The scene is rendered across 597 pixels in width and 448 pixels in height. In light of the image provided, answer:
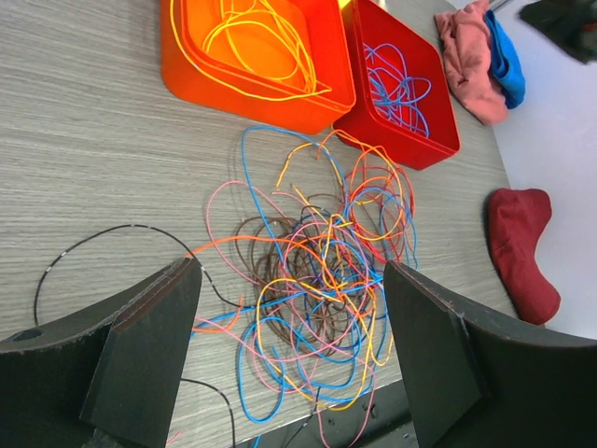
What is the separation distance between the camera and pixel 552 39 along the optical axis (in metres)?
0.352

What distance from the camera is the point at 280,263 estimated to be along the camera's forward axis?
1.076 feet

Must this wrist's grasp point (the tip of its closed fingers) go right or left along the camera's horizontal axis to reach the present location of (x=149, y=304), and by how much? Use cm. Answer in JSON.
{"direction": "left", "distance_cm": 3.7}

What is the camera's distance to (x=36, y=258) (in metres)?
0.225

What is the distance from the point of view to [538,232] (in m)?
0.676

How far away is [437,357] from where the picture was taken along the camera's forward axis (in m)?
0.094

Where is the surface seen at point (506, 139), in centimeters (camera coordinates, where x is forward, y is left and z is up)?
(77.4, -44.0, 18.4)

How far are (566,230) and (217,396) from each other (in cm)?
71.5

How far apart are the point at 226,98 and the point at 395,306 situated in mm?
257

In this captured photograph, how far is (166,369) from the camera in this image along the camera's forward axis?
0.367ft

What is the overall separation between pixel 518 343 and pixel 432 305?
0.111ft

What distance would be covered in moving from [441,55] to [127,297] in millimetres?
767

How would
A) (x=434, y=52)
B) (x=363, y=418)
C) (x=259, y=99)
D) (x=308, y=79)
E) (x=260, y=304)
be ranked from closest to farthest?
(x=260, y=304), (x=259, y=99), (x=363, y=418), (x=308, y=79), (x=434, y=52)

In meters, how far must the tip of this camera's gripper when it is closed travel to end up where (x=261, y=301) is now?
0.169

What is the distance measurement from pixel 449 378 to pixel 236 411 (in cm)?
23.0

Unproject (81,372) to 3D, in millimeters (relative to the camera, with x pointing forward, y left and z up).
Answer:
(67, 41, -27)

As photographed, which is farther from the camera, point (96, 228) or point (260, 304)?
point (260, 304)

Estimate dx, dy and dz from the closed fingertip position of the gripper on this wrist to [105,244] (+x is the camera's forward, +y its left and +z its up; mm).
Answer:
(102, 130, 6)

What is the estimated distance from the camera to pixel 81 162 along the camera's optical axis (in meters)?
0.256

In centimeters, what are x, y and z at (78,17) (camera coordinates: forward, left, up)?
(28.4, 17.3, 16.4)

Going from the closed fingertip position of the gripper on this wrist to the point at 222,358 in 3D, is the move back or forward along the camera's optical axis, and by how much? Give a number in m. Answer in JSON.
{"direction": "forward", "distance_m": 0.130}

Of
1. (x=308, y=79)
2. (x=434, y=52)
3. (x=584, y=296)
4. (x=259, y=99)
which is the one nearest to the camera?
(x=259, y=99)

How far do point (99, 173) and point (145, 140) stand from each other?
46 millimetres

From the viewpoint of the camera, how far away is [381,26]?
0.501m

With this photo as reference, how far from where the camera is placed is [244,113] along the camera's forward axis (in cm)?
35.1

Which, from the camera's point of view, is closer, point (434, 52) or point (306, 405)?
point (306, 405)

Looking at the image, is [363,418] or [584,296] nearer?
[363,418]
